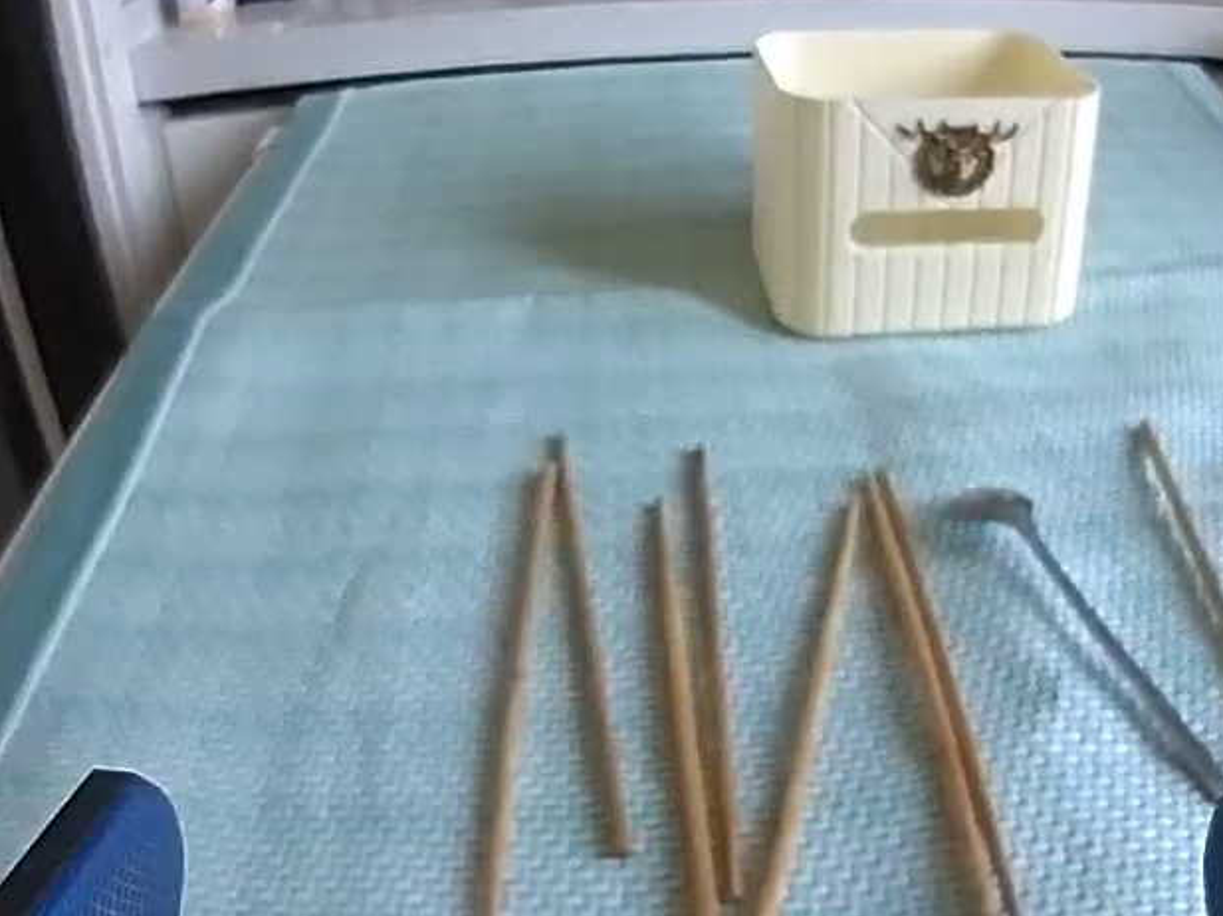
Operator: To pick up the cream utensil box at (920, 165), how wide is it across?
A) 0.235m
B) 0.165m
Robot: B
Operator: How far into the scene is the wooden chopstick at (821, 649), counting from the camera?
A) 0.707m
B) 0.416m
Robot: B
